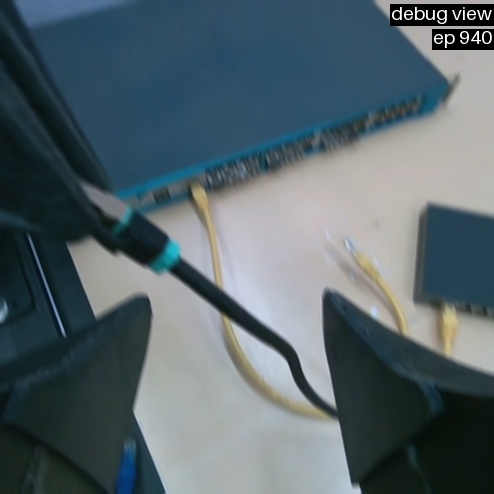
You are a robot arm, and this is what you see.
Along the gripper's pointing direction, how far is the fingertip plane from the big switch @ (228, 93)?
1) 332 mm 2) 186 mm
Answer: 1)
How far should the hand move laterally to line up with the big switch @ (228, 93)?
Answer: Left by 16 mm.
